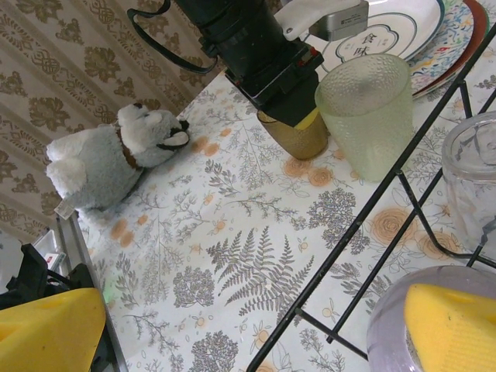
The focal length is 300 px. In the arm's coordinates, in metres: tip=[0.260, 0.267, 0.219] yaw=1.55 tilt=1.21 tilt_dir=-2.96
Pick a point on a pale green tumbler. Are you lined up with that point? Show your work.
Pale green tumbler: at (364, 101)
Spot straight below the gripper: below the image
Gap right in the image ≈ 0.063 m
Gap up in the image ≈ 0.195 m
Image right, in the arm's axes = (cos(yaw), sin(yaw)) = (cos(1.55), sin(1.55)) = (0.021, 1.000)
Image up, in the arm's axes = (-sin(yaw), cos(yaw)) = (-1.000, 0.021)
Move = gap right * image right + gap up * image up = 0.063 * (0.021, 1.000) + 0.195 * (-1.000, 0.021) = (-0.194, 0.067) m
New position = tip + move = (0.260, 0.267) + (-0.194, 0.067) = (0.066, 0.334) m
Distance to move = sqrt((-0.194)^2 + 0.067^2) = 0.205 m
Lined up (within 0.02 m)? 0.205 >= 0.02, so no
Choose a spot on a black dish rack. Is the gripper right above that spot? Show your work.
Black dish rack: at (474, 257)
Spot straight below the gripper: below the image
Gap right in the image ≈ 0.095 m
Gap up in the image ≈ 0.071 m
Image right, in the arm's axes = (cos(yaw), sin(yaw)) = (cos(1.55), sin(1.55)) = (0.021, 1.000)
Image up, in the arm's axes = (-sin(yaw), cos(yaw)) = (-1.000, 0.021)
Move = gap right * image right + gap up * image up = 0.095 * (0.021, 1.000) + 0.071 * (-1.000, 0.021) = (-0.069, 0.096) m
New position = tip + move = (0.260, 0.267) + (-0.069, 0.096) = (0.191, 0.363) m
Distance to move = sqrt((-0.069)^2 + 0.096^2) = 0.118 m
Lined up (within 0.02 m)? 0.118 >= 0.02, so no
